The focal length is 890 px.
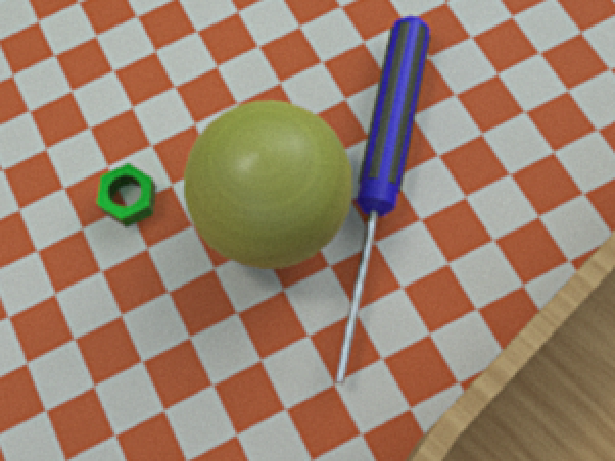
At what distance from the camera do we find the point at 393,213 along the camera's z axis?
0.325m

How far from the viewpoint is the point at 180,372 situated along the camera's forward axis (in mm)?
308

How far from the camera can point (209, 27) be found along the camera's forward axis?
1.152ft

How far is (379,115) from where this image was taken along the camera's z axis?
1.063 feet

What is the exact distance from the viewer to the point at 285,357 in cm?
30.9

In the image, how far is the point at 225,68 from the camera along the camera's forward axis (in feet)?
1.133

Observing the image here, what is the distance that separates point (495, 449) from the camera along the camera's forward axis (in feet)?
0.972
